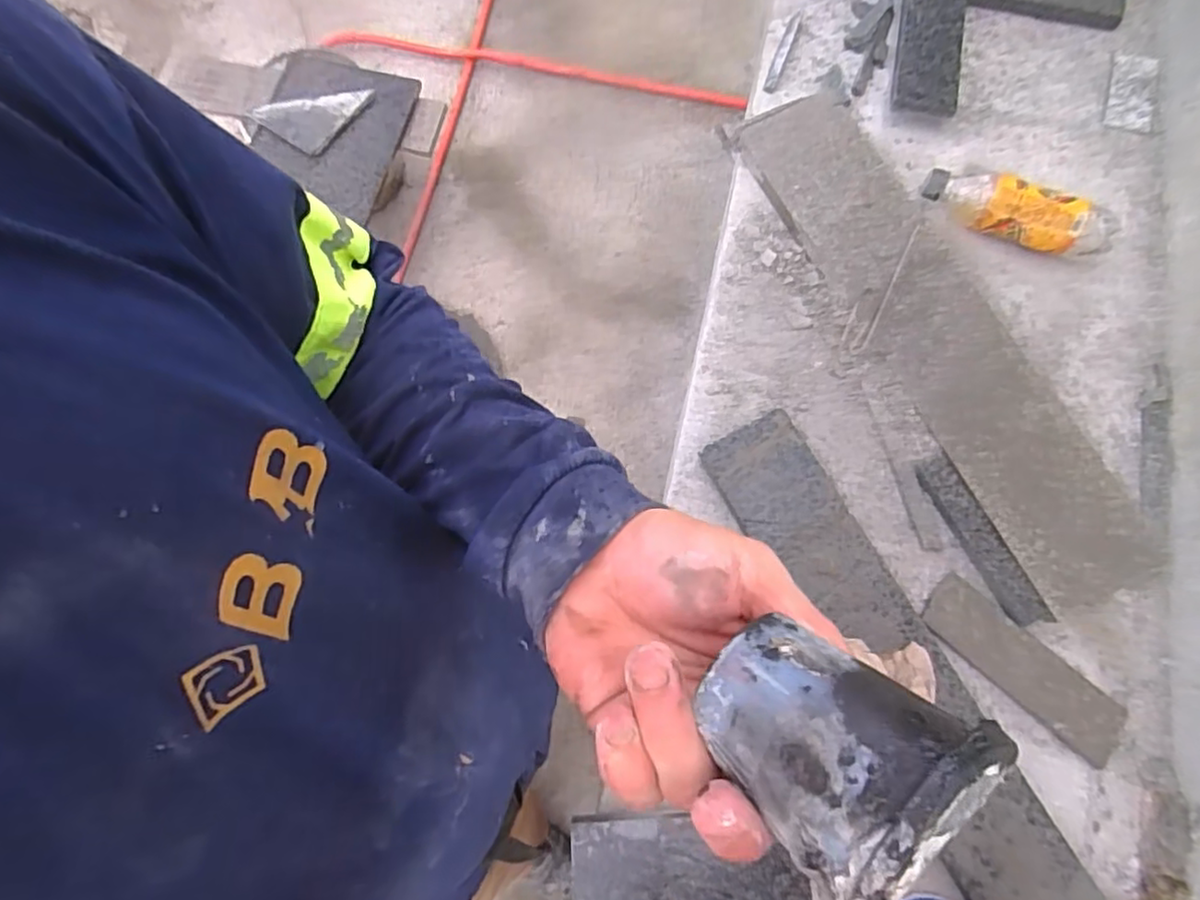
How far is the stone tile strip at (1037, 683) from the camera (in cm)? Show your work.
Endpoints: (929, 595), (1117, 744)
Actual span ≈ 21.2 cm
Span in pixels = √((1117 - 929)² + (744 - 595)²) = 240 px
Focal length ≈ 650 px
Depth = focal length · actual span / span in pixels = 650 · 21.2 / 240 = 57.4 cm
